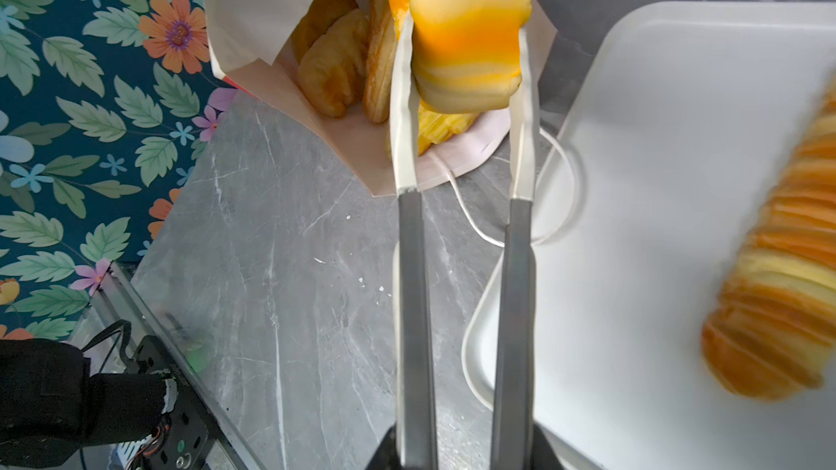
(1) If you scanned the image starting at its left edge, which would you reach last, the twisted loaf seen at (808,232) or the fluted bun seen at (466,40)?
Solution: the twisted loaf
(2) A scanner reads this picture one horizontal line at a time, beginning with the bottom line. Which of the fluted bun seen at (466,40) or the twisted loaf seen at (808,232) does it reach first?
Solution: the twisted loaf
(3) After turning the printed photo 180 degrees, which side of the twisted loaf seen at (808,232) is the fluted bun seen at (466,40) on, left or right?
Solution: right
